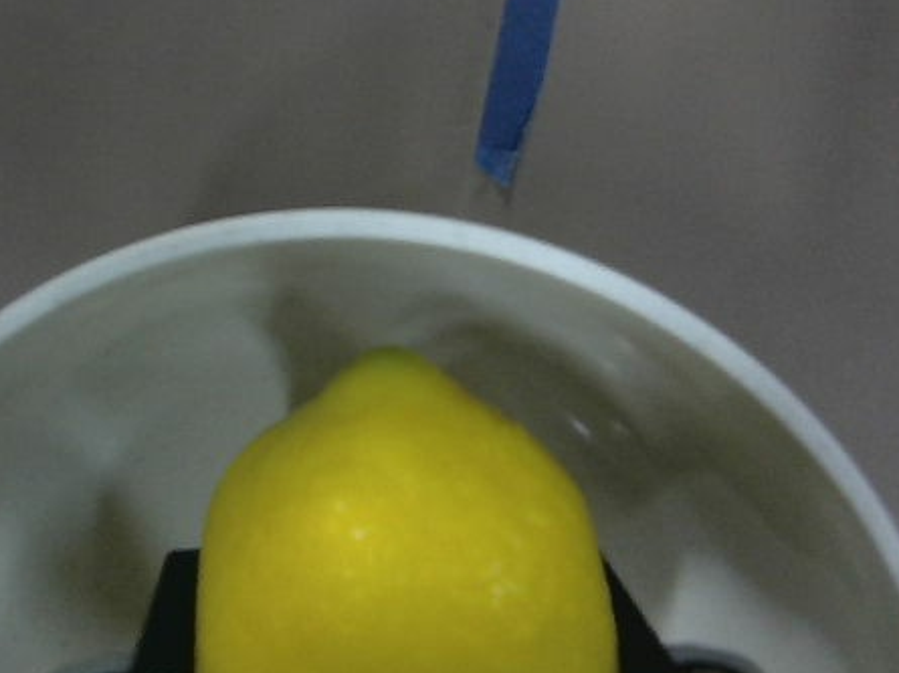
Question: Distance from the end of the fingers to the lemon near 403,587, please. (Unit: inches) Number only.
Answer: 1.4

